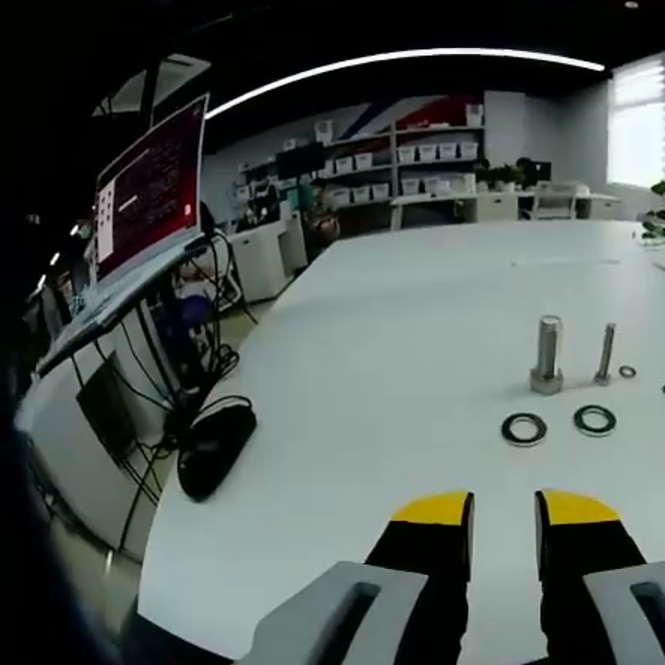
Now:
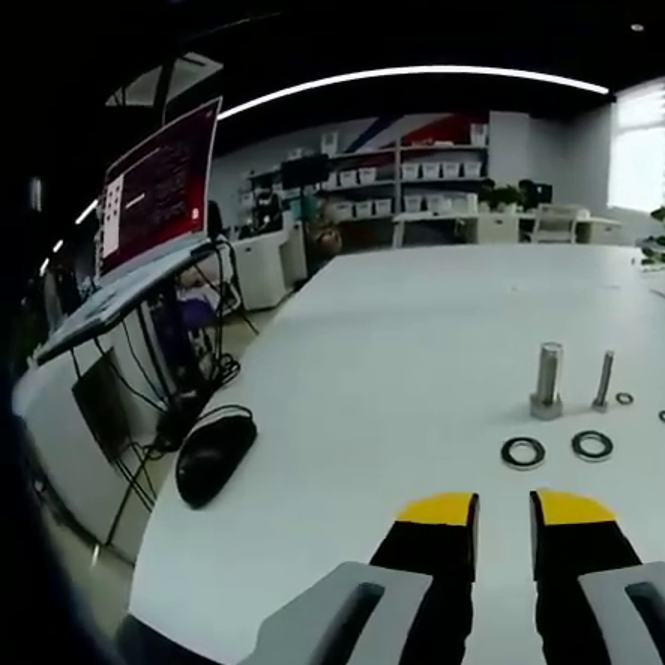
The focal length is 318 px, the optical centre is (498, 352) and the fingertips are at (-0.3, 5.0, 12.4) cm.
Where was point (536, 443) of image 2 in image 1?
[537, 419]
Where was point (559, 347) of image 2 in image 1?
[558, 320]
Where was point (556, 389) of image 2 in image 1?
[556, 364]
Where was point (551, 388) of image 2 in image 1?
[552, 362]
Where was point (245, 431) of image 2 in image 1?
[244, 421]
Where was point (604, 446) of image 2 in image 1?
[607, 421]
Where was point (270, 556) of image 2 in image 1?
[271, 548]
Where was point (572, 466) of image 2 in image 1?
[575, 441]
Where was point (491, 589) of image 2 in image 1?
[493, 574]
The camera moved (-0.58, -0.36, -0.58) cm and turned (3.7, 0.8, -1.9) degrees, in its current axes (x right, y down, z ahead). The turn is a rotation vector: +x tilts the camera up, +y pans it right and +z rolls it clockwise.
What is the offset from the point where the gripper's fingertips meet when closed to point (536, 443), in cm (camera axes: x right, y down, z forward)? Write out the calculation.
Same point in image 1: (537, 419)
Lens distortion: small
Without the rotation = (537, 419) rotated by (-3.7, -0.8, 1.9) degrees = (530, 442)
Parallax in x = 530 − 536 = -6 px, too small to triangulate
Depth ≈ 26.1 cm
Right of the camera ≈ 3.2 cm
Down from the camera ≈ 7.8 cm
Offset = (right, down, depth) − fingertips = (3.2, 7.8, 26.1) − (-0.3, 5.0, 12.4) = (3.5, 2.8, 13.7) cm
If I closed now, would that point be between the fingertips? no
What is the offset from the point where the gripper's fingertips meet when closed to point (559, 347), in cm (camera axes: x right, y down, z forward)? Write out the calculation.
Same point in image 1: (558, 320)
Lens distortion: small
Without the rotation = (558, 320) rotated by (-3.7, -0.8, 1.9) degrees = (554, 343)
Parallax in x = 554 − 559 = -5 px, too small to triangulate
Depth ≈ 27.3 cm
Right of the camera = (x − centre x) × depth / focal length = (559 − 498) × 27.3 / 318 = 5.2 cm
Down from the camera = (y − centre y) × depth / focal length = (347 − 352) × 27.3 / 318 = -0.4 cm
Offset = (right, down, depth) − fingertips = (5.2, -0.4, 27.3) − (-0.3, 5.0, 12.4) = (5.5, -5.4, 14.9) cm
If I closed now, would that point be between the fingertips? no
